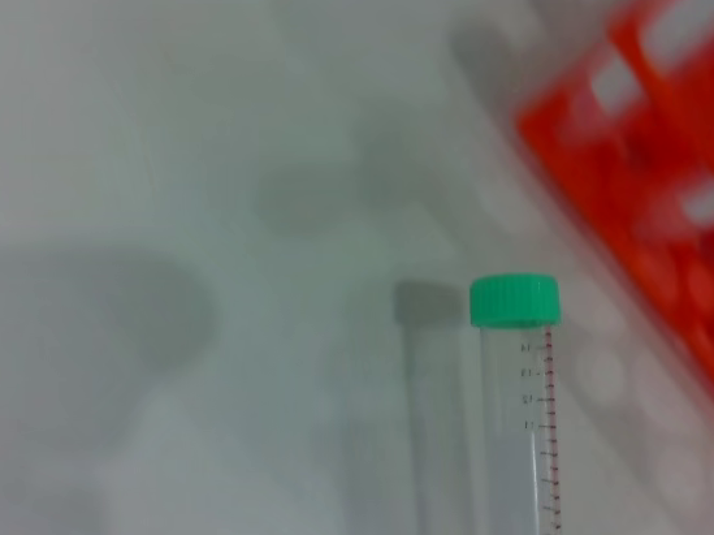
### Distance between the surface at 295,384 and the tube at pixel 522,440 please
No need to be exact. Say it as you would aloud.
Six centimetres.

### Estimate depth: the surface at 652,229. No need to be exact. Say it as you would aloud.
Twenty-two centimetres.

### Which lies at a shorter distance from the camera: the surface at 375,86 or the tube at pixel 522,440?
The tube at pixel 522,440.

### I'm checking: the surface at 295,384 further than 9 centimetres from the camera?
Yes.

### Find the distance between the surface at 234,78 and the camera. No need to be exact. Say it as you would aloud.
Twenty-one centimetres.

